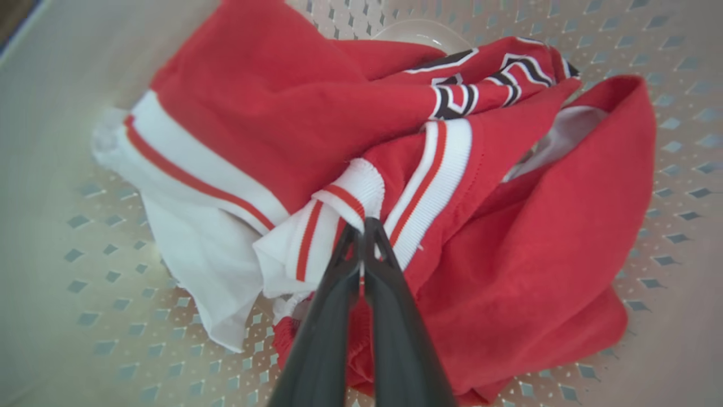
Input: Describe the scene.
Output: A crumpled red garment with white striped trim and a black-and-white pattern lies in a pale container with small diamond-shaped marks or holes. Some white fabric shows at the left. Dark, blurry gripper fingers reach in from the bottom of the view.
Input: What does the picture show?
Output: A gripper reaches toward crumpled red and white fabric in a pale, perforated-looking container.
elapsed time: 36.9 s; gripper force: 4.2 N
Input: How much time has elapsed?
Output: 36.9 seconds
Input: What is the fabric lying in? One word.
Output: Basket
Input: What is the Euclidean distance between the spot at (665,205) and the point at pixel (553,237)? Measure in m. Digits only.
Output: 0.075
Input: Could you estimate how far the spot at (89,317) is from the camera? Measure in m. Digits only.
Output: 0.102
